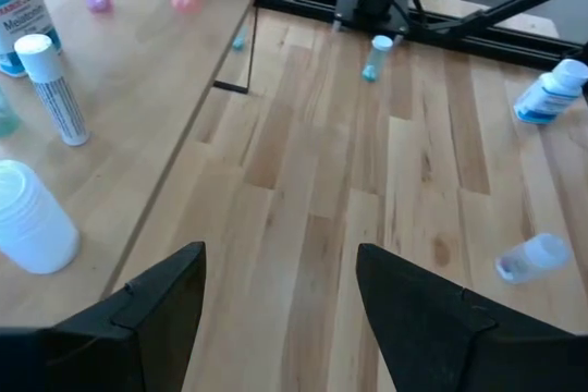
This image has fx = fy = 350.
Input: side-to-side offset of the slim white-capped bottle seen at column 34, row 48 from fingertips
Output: Taken left-right from the claw, the slim white-capped bottle seen at column 34, row 48 is located 4.9 in left.
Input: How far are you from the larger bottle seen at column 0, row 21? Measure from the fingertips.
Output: The distance separating the larger bottle seen at column 0, row 21 from the fingertips is 10.3 in.
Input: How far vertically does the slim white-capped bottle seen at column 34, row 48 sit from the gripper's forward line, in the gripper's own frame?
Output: In the wrist view, the vertical jog that puts the tool tip in line with the slim white-capped bottle seen at column 34, row 48 is 2.6 in up.
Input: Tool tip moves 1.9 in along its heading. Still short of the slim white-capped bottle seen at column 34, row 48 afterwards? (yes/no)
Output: Yes.
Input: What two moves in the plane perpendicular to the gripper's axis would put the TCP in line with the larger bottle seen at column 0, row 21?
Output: The alignment correction needed for the larger bottle seen at column 0, row 21 in the tool frame is 7.2 in left and 3.5 in up.
